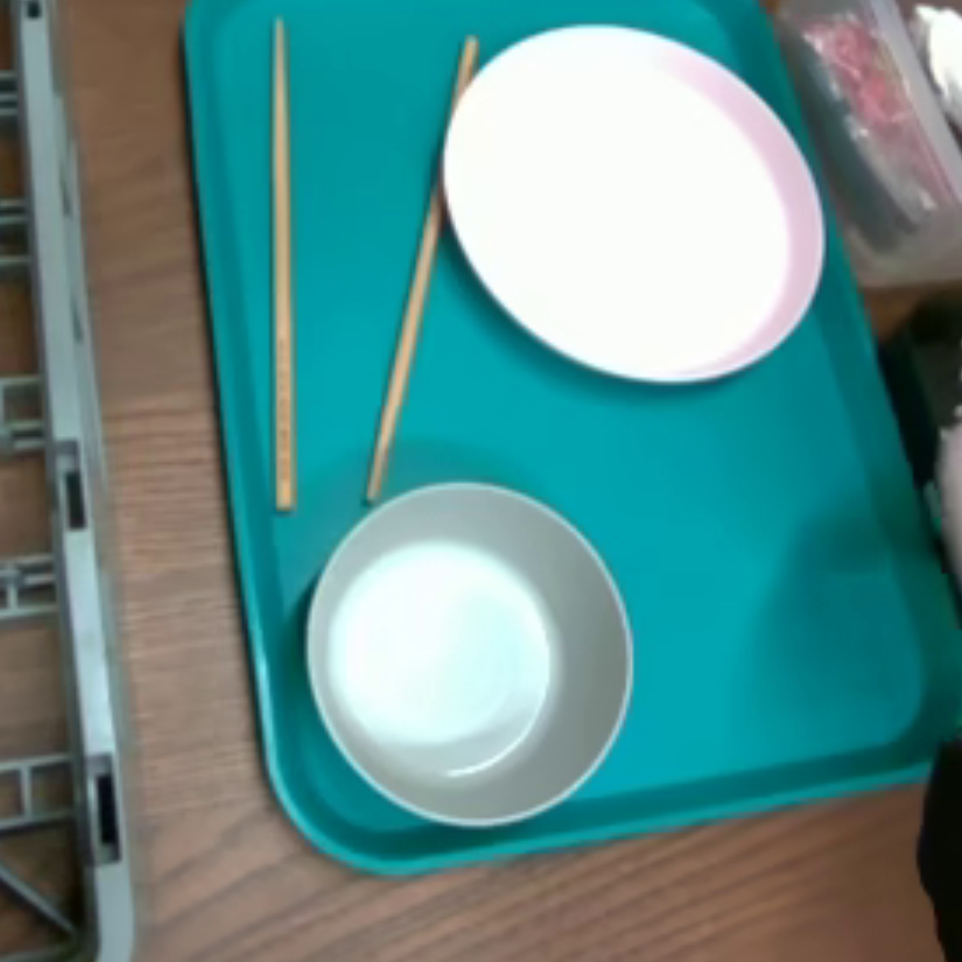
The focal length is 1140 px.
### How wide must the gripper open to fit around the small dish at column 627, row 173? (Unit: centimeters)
18.5 cm

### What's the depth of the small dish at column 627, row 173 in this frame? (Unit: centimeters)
54.8 cm

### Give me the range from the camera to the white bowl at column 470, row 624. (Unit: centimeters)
45.1 cm

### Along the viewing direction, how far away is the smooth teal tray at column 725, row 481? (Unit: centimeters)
50.5 cm

